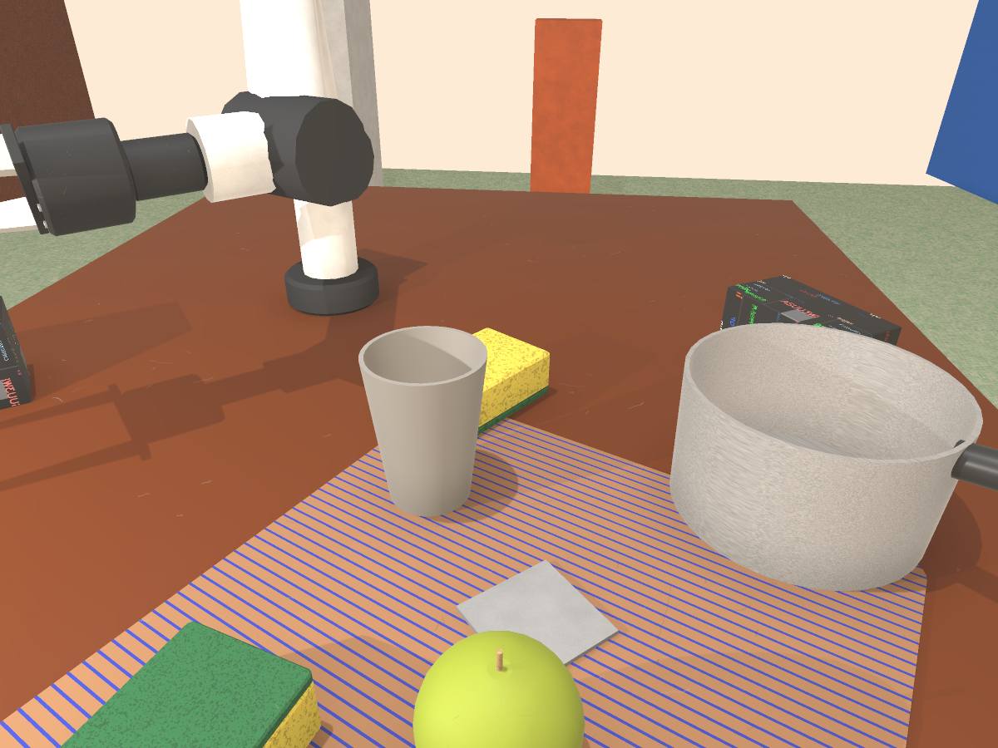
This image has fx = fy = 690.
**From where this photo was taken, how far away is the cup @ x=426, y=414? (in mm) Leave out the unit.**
411

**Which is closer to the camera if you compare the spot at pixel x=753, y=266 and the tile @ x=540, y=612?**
tile @ x=540, y=612

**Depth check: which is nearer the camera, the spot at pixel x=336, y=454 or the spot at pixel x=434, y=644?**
spot at pixel x=434, y=644

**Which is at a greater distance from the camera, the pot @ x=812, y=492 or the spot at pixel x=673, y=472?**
spot at pixel x=673, y=472

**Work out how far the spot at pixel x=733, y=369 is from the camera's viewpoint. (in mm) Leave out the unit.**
516

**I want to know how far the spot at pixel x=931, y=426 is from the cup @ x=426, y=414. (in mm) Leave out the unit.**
329

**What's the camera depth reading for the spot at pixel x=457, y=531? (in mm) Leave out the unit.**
450

